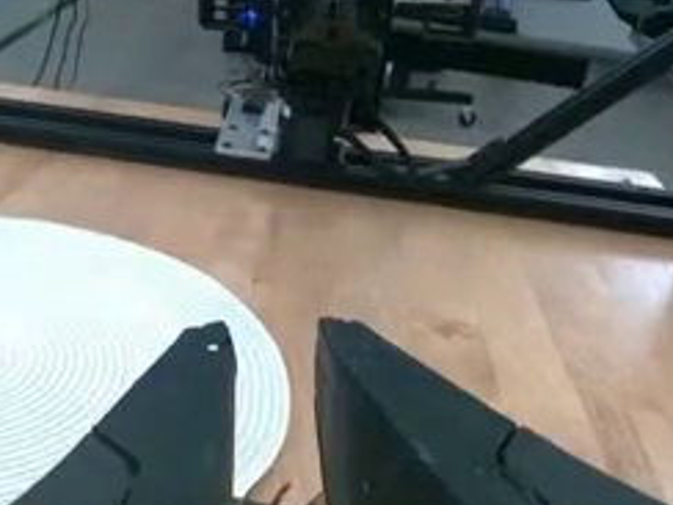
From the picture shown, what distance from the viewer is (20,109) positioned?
2.781ft

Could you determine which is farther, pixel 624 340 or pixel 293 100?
pixel 293 100

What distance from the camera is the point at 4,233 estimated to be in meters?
0.629

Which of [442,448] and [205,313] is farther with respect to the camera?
[205,313]

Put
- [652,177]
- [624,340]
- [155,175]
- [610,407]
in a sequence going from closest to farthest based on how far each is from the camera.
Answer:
[610,407] < [624,340] < [155,175] < [652,177]

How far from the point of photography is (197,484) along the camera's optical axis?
0.067 metres

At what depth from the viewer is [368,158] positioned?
82.8cm

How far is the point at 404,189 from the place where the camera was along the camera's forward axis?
2.664ft

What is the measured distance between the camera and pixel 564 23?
134.2 cm

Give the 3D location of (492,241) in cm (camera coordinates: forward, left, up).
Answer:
(75.8, -12.2, 1.0)

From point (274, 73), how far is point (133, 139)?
0.147 m

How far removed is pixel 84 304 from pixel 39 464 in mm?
156

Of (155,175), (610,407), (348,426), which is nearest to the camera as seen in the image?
(348,426)

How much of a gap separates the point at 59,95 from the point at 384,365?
88.8 cm

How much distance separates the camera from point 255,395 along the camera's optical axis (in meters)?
0.507

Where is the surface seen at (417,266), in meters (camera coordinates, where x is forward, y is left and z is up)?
(0.699, -0.058, -0.009)

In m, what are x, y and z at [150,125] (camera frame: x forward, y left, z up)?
(0.847, 0.182, 0.123)

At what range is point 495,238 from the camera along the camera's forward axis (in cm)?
76.5

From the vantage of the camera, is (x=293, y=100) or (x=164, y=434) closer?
(x=164, y=434)

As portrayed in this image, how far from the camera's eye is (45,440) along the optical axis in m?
0.439

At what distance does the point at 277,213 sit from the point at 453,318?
186 mm

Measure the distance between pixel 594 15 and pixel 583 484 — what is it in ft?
4.749

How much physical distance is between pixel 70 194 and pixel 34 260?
0.423 ft
